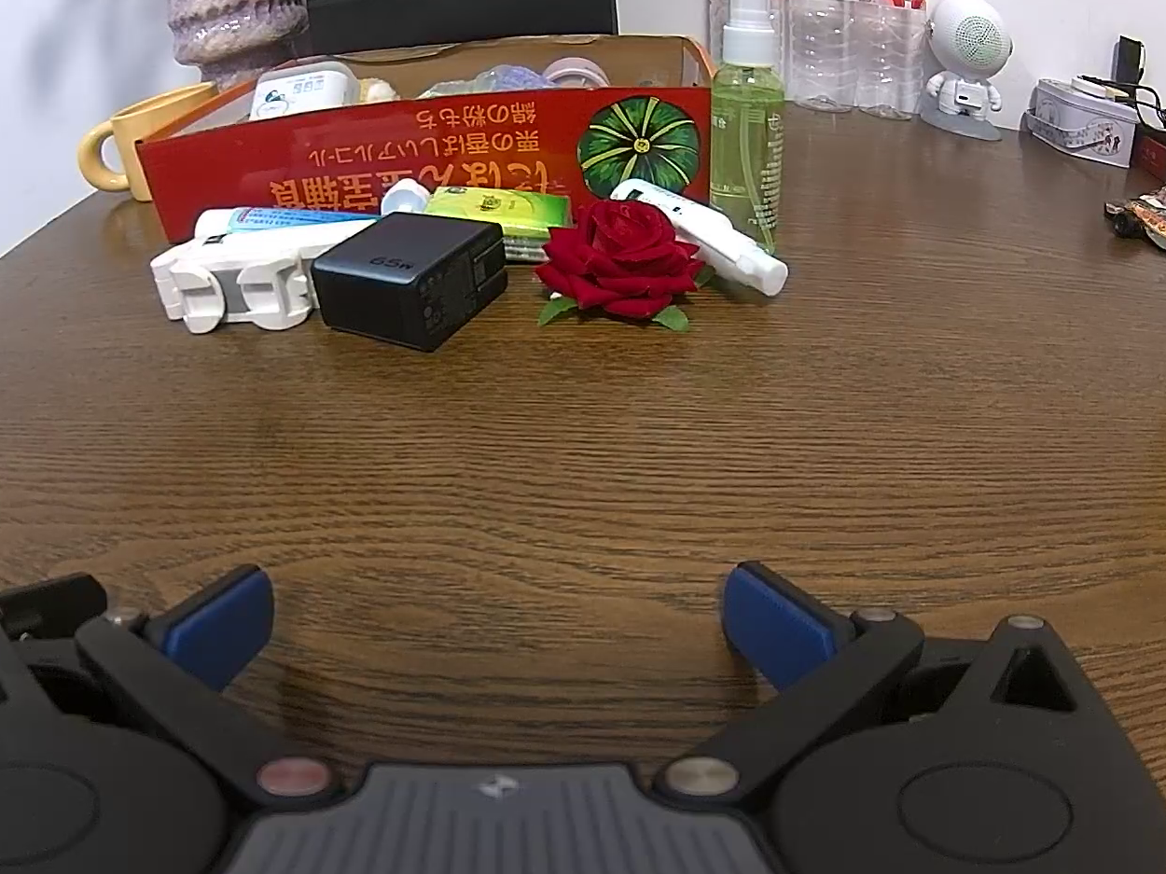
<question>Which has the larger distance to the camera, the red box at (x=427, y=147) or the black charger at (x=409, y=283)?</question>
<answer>The red box</answer>
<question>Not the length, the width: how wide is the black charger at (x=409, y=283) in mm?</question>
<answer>About 77 mm</answer>
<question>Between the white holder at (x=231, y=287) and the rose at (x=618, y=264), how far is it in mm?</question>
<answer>About 161 mm</answer>
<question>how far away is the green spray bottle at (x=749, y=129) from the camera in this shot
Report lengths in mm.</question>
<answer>About 255 mm</answer>
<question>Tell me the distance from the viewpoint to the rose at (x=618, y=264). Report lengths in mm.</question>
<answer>About 250 mm</answer>
